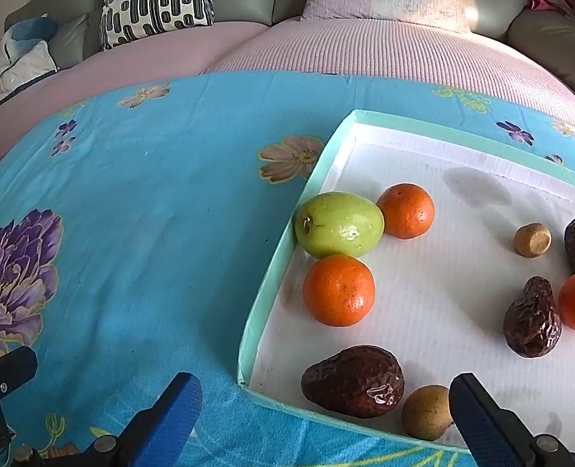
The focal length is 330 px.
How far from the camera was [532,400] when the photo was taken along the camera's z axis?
4.67 inches

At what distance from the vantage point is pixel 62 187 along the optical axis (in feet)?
0.975

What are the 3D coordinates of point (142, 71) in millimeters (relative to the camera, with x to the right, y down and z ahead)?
(-297, -337, 551)

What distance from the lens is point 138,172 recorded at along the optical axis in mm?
286

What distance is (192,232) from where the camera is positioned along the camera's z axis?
22.1cm

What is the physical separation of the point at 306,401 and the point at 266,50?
550 millimetres

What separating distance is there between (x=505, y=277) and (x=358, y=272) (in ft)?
0.347

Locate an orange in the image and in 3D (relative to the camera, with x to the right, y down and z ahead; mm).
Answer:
[337,289], at (23, 26, 146)

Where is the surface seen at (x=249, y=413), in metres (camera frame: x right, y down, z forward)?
(-0.020, 0.086, 0.138)

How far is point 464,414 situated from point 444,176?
0.200 m

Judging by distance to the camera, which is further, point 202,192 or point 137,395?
point 202,192

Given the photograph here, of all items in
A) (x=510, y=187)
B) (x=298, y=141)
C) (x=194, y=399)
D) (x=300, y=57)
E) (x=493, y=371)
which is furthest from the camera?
(x=300, y=57)

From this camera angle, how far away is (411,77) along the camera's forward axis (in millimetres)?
416

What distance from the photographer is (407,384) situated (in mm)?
138

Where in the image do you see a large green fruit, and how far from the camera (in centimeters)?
(339, 225), 16.3 centimeters

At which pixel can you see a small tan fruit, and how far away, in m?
(532,239), 0.166 m

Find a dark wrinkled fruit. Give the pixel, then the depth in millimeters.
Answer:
[353, 380], 115 millimeters

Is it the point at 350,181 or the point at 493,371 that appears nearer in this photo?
the point at 493,371

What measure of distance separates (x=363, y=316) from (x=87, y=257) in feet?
0.680

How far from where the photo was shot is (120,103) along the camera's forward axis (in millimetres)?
419

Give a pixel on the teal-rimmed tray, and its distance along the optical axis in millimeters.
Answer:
[271,294], 158 millimeters

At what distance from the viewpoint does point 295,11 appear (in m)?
0.826

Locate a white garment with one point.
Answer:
(9, 72)
